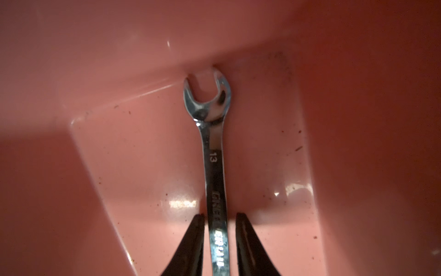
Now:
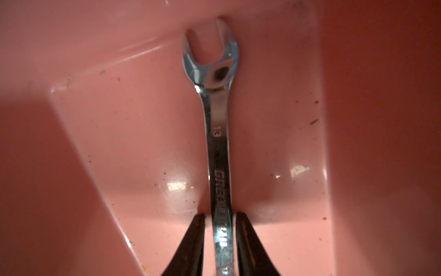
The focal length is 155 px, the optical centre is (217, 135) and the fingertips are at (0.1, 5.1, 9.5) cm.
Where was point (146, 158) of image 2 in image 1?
[152, 180]
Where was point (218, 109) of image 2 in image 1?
[214, 139]
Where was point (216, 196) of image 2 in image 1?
[213, 216]
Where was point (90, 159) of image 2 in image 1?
[100, 181]
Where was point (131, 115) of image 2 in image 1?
[140, 145]
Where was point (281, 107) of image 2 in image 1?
[270, 136]
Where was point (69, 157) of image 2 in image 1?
[84, 180]
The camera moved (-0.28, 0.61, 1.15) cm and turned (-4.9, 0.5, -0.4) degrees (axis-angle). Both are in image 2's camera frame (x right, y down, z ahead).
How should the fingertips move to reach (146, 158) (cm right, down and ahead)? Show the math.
In image 1: (152, 180)
Lens distortion: small
Corrected for the turn = (152, 180) rotated by (4.9, -0.5, 0.4) degrees = (152, 166)
Parallax in y = 166 - 158 = 8 px, too small to triangulate
Depth ~ 8.8 cm
Right of the camera = (x - centre x) * depth / focal length = (146 - 217) * 8.8 / 155 = -4.0 cm
Down from the camera = (y - centre y) * depth / focal length = (158 - 135) * 8.8 / 155 = 1.3 cm
From the fingertips = (right, down, depth) - fingertips = (-4.0, 1.3, 8.8) - (0.1, 5.1, 9.5) = (-4.1, -3.8, -0.7) cm
Between the fingers? no
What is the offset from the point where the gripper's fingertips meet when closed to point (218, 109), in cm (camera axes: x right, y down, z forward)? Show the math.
In image 1: (214, 139)
Lens distortion: small, but non-square pixels can throw off triangulation
Depth ~ 7.6 cm
Right of the camera = (x - centre x) * depth / focal length = (218 - 217) * 7.6 / 155 = 0.0 cm
Down from the camera = (y - centre y) * depth / focal length = (109 - 135) * 7.6 / 155 = -1.3 cm
From the fingertips = (right, down, depth) - fingertips = (0.0, -1.3, 7.6) - (0.1, 5.1, 9.5) = (-0.1, -6.4, -1.9) cm
Between the fingers? no
